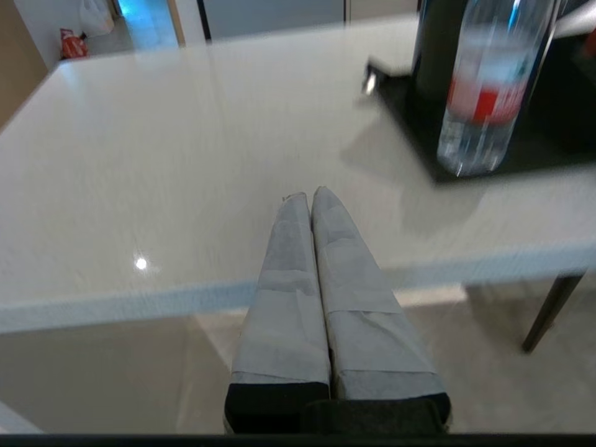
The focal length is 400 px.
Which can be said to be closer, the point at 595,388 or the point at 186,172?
the point at 186,172

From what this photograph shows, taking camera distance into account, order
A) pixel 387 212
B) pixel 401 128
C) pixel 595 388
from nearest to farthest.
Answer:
pixel 387 212 → pixel 401 128 → pixel 595 388

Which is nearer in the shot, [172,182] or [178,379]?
[172,182]

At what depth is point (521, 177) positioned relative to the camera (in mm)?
426

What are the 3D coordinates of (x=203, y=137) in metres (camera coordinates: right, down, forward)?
(-0.123, -0.113, 0.526)

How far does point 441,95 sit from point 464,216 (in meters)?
0.17

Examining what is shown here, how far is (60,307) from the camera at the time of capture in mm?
352

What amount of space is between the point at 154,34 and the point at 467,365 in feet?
11.98

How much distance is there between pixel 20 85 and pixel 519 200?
9.715 ft

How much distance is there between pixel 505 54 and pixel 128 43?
3877 mm

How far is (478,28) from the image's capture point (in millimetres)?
348

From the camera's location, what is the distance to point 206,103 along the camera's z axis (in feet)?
1.96

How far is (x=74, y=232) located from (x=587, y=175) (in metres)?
0.53

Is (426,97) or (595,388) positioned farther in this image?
(595,388)

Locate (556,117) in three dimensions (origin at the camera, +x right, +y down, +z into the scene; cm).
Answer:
(29.2, -12.0, 47.6)

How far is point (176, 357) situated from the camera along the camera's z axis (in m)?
1.25

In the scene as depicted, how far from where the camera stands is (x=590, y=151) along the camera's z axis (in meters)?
0.43

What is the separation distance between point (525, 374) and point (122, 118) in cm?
125.4

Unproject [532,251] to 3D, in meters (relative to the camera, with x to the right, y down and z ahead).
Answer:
(0.201, 0.024, 0.358)

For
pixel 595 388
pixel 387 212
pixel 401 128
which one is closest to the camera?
pixel 387 212

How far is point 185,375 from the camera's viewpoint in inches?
51.30

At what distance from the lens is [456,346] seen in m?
1.28

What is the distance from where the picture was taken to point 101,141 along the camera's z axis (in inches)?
21.26
